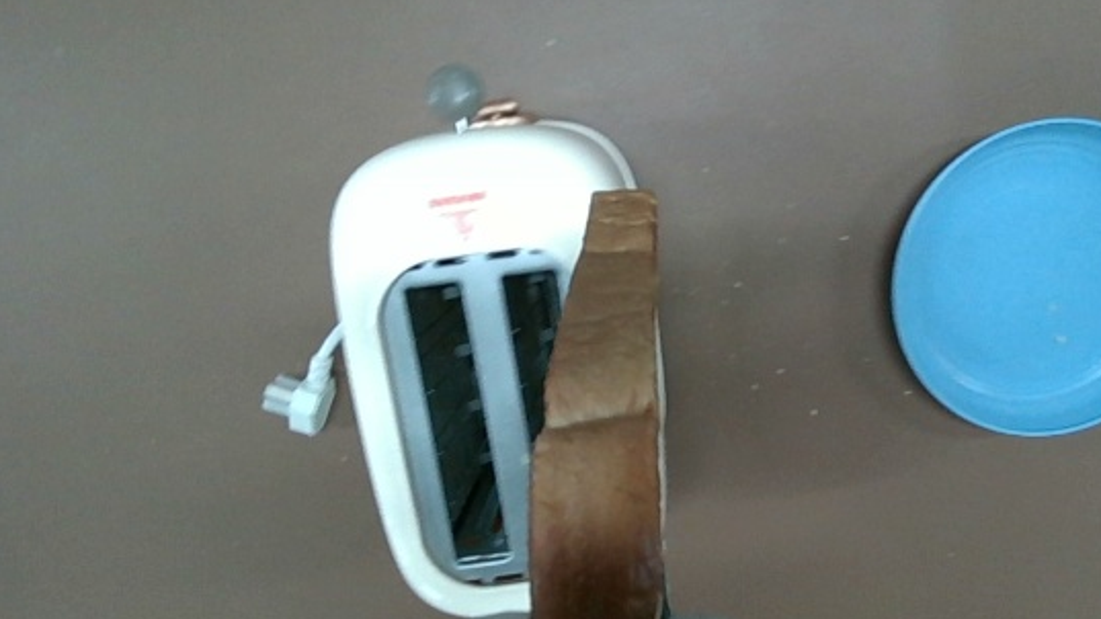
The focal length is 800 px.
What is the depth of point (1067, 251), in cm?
49.7
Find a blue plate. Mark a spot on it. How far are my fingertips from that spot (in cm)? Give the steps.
Where the fingertips would meet: pixel (608, 579), depth ≈ 16.4 cm
Blue plate: pixel (1054, 261), depth ≈ 49.8 cm
Forward = object depth - fingertip depth = 49.8 - 16.4 = 33.4 cm
Right of the fingertips ≈ 26.0 cm
Down from the fingertips ≈ -7.3 cm
Total distance = √(forward² + right² + down²) = √(33.4² + 26.0² + (-7.3)²) = 43.0 cm
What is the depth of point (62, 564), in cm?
51.8
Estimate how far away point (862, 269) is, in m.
0.503
